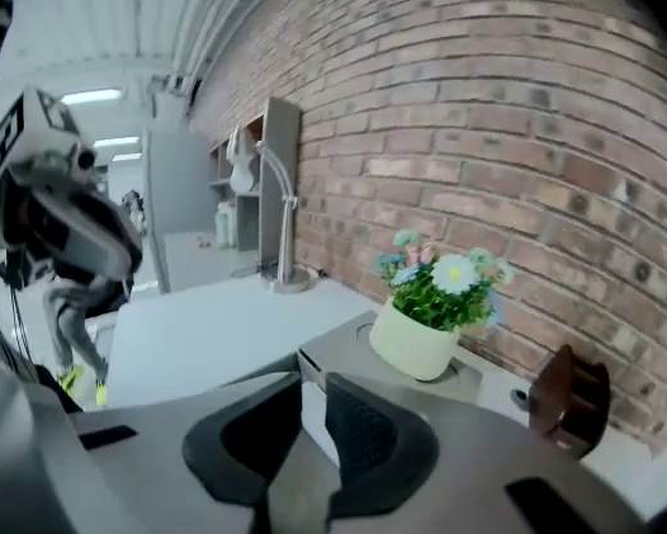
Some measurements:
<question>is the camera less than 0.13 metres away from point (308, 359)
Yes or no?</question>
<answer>No</answer>
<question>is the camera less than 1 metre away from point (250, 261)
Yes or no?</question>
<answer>Yes</answer>
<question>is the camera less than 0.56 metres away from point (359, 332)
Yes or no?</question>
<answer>Yes</answer>
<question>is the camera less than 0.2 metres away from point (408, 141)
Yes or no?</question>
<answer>No</answer>
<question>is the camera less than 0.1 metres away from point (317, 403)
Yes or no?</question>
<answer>No</answer>
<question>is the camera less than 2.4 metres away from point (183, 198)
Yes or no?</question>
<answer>Yes</answer>
